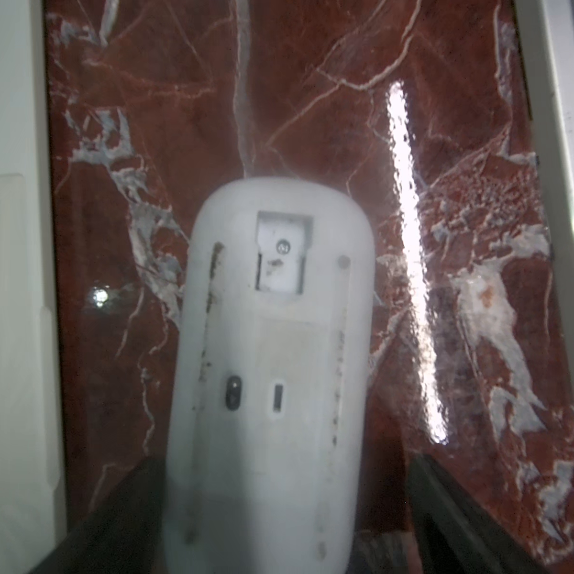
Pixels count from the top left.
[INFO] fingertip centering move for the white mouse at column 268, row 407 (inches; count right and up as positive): (0, 1)
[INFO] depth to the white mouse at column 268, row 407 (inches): 3
